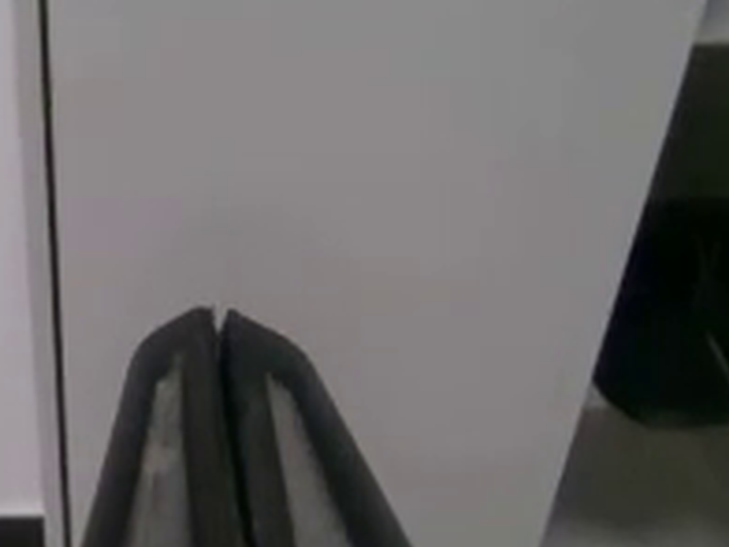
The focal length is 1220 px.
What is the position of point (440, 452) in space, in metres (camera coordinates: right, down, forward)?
(0.031, 0.080, 0.552)

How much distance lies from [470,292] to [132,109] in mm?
161

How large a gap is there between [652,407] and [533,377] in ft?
0.343

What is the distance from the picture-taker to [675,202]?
2.508 feet

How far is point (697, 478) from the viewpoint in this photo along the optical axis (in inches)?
34.83

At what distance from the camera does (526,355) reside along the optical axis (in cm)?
53.1

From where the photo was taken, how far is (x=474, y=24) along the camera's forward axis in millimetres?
439

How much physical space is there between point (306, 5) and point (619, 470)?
548 millimetres

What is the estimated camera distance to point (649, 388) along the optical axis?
0.630 m

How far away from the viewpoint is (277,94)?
1.418 ft

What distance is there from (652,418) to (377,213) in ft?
0.713

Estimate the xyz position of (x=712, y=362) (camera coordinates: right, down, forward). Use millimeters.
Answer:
(169, 47, 658)

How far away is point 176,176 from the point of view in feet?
1.437

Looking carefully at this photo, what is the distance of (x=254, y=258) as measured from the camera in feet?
1.533

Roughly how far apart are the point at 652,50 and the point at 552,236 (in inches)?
3.05

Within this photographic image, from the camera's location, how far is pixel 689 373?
0.643 meters

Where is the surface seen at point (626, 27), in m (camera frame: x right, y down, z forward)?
(0.086, -0.082, 0.456)
